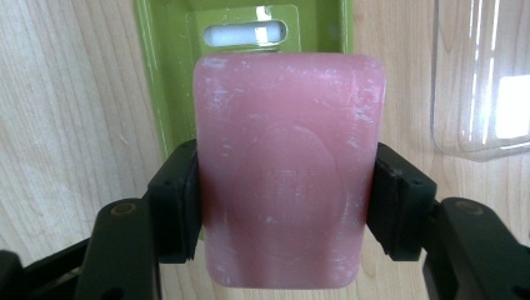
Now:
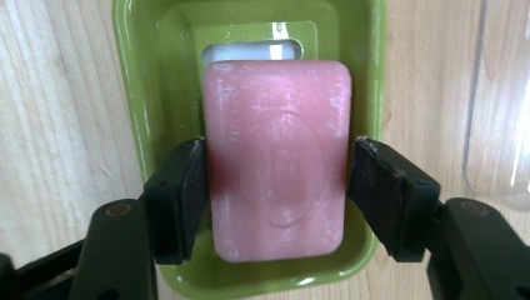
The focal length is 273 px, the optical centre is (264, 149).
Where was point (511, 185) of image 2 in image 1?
[473, 142]
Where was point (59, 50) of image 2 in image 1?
[81, 35]
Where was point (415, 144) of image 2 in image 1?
[388, 109]
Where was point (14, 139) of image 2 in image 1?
[44, 114]
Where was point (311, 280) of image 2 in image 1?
hidden
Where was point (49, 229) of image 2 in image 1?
[75, 194]
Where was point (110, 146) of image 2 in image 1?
[127, 118]
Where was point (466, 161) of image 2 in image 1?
[433, 123]
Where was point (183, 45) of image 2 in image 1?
[188, 26]
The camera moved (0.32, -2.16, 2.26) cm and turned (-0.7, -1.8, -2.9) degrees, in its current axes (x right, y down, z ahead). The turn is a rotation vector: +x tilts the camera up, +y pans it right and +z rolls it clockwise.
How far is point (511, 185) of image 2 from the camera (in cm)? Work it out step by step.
Match in image 1: (473, 142)
Lens distortion: small
Without the rotation = (473, 142) rotated by (0.7, 1.8, 2.9) degrees = (487, 150)
Disparity in y = 150 - 185 = -35 px
Pixels from centre = 150 - 149 = 1 px
Depth = (focal length * move down - pixels from centre * move ahead) / disparity = (273 * (-2.16) - 1 * 2.26) / (-35) = (-589.68 - 2.26) / (-35) = -591.94 / (-35) = 16.9 cm
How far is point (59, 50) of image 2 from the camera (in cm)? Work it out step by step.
Match in image 1: (81, 35)
Lens distortion: small
Without the rotation = (81, 35) rotated by (0.7, 1.8, 2.9) degrees = (98, 25)
Disparity in x = 98 - 59 = 39 px
Pixels from centre = 98 - 264 = -166 px
Depth = (focal length * move right - pixels from centre * move ahead) / disparity = (273 * 0.32 - (-166) * 2.26) / 39 = (87.36 - (-375.16)) / 39 = 462.52 / 39 = 11.9 cm
